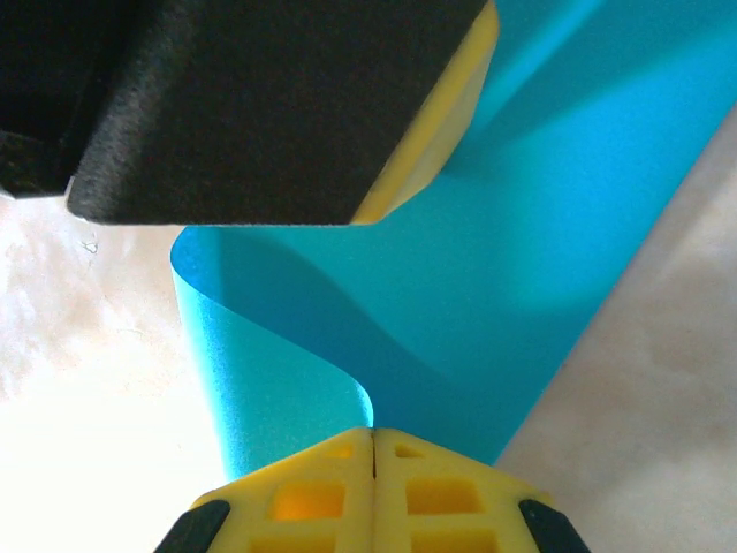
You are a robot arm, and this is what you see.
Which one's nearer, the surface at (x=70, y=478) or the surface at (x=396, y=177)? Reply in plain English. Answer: It looks like the surface at (x=396, y=177) is nearer.
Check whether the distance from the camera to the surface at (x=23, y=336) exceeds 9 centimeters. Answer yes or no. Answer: Yes.
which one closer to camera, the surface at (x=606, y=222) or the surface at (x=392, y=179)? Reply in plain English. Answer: The nearer one is the surface at (x=392, y=179).
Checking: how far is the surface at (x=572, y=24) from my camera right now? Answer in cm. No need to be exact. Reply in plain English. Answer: That's 9 centimeters.
